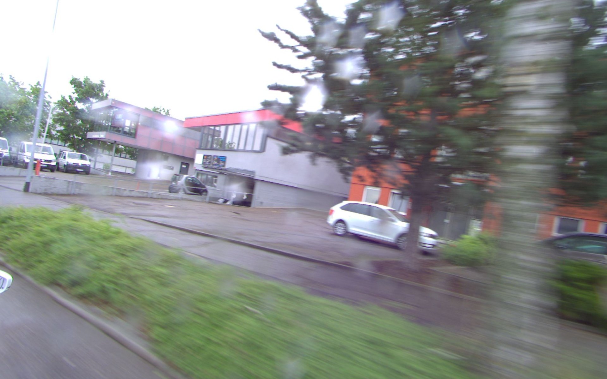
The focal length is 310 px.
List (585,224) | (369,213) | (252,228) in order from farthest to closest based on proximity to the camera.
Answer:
(585,224) > (369,213) > (252,228)

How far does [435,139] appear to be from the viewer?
5803 millimetres

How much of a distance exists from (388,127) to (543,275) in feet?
10.5

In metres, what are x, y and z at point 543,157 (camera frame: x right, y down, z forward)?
(1.74, -0.29, 2.28)

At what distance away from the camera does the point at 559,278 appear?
463 cm

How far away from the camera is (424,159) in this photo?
6701 mm

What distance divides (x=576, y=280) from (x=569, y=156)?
2250 mm

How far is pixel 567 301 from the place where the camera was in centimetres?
438

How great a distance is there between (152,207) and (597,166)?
1353cm

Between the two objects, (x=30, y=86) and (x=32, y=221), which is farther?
(x=30, y=86)

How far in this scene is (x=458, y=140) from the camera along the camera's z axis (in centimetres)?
430

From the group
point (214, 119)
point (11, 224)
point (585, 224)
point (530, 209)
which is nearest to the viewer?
point (530, 209)

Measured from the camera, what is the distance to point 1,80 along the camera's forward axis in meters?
30.7

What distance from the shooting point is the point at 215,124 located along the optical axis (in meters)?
25.5

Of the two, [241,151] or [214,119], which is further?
[214,119]

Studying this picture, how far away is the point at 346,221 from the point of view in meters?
12.3

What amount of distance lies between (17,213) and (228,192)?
41.9ft

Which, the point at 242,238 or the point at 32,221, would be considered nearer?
the point at 32,221

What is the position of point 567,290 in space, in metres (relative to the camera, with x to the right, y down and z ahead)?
(3.70, 1.25, 4.39)

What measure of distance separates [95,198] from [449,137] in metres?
14.7

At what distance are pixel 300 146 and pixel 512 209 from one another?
6.28 meters

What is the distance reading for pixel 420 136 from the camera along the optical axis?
15.6ft

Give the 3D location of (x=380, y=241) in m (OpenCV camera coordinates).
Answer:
(3.09, 1.72, 12.71)
